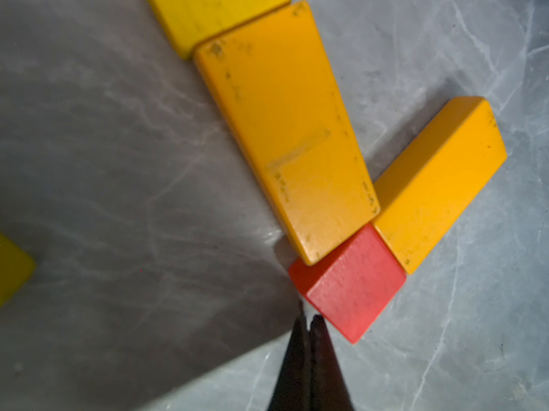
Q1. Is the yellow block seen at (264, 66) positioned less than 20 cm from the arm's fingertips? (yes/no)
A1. Yes

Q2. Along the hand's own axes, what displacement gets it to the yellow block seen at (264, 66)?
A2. 1.2 cm left, then 8.0 cm up, then 0.9 cm forward

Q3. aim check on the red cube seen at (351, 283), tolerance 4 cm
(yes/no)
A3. Yes

